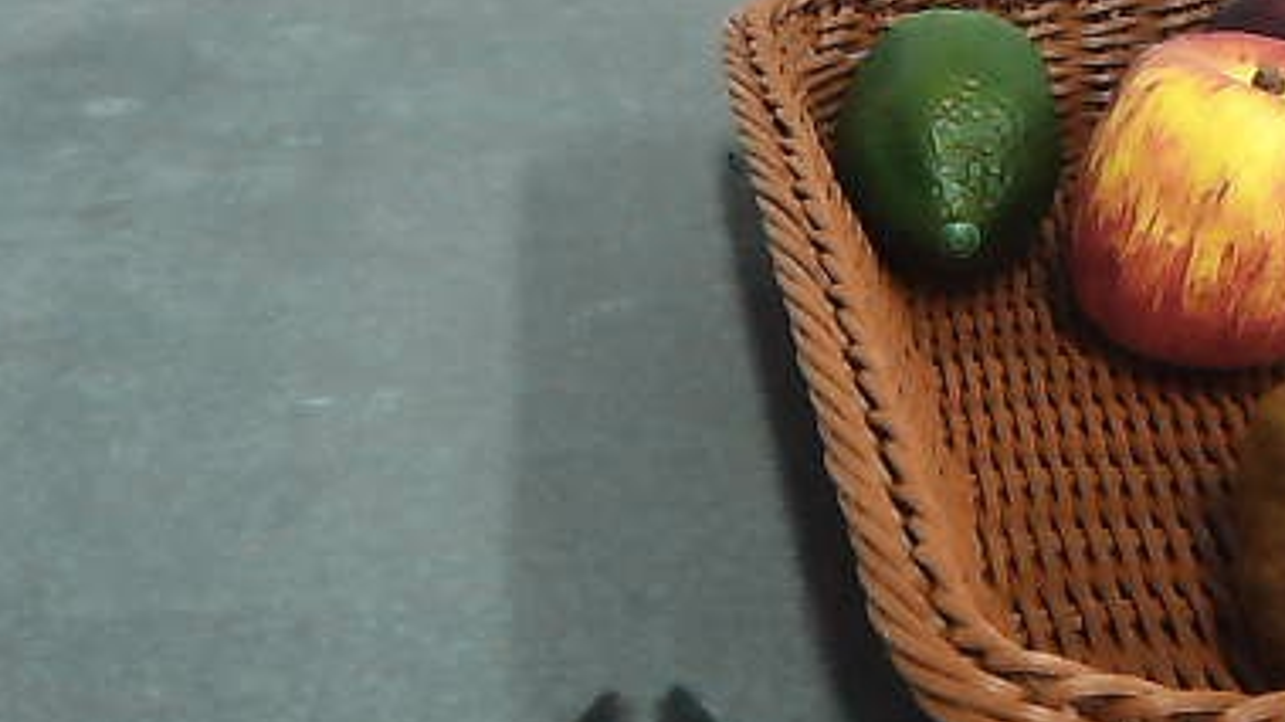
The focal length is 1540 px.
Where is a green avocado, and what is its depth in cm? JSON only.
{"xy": [947, 147], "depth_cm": 36.0}
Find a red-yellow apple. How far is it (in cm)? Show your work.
Location: (1242, 188)
Edge pixels: (1200, 363), (1281, 40)
Size in pixels = √((1281 − 1200)² + (363 − 40)²) = 333 px
Physical size ≈ 7.3 cm
Depth = focal length × physical size / size in pixels = 1540 × 7.3 / 333 = 33.8 cm
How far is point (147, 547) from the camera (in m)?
0.323
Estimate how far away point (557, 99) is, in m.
0.515
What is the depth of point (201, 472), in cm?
34.4
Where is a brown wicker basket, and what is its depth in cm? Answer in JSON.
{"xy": [1032, 476], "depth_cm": 32.4}
